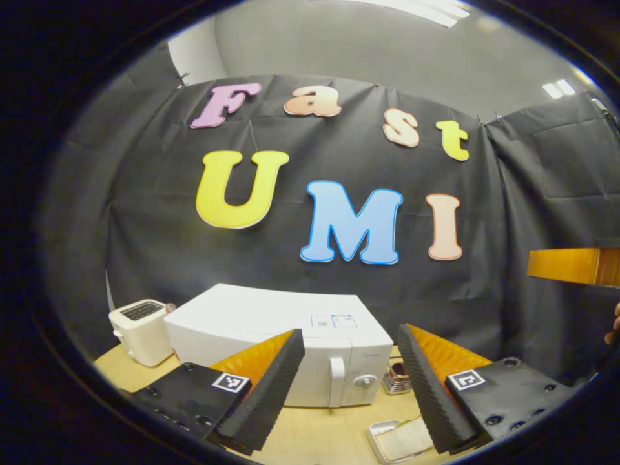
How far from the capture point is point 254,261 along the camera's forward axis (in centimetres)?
69.8

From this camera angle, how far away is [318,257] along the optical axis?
2.357 feet

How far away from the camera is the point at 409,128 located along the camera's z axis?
80.1cm

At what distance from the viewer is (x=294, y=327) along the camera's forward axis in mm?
359

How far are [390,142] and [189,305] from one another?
981 mm

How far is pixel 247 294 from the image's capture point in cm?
54.0

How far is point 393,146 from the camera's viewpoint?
786mm

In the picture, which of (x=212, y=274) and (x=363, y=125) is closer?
(x=212, y=274)

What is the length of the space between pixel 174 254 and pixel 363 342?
71.0cm

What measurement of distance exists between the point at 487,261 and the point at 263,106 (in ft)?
4.401

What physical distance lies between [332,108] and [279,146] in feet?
1.123

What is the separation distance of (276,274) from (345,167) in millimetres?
519

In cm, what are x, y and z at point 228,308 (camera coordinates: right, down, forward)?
(-19.3, 18.9, 41.6)

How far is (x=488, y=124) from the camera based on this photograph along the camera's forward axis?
2.557 ft

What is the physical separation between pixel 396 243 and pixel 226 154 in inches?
31.03

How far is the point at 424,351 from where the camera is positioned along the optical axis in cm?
9.4

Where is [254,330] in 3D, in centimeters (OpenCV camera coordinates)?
(-10.9, 19.8, 32.7)

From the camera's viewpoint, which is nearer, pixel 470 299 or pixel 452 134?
pixel 470 299

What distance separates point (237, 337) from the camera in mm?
298

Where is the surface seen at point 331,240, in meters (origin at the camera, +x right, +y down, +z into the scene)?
(0.076, 0.033, 0.733)
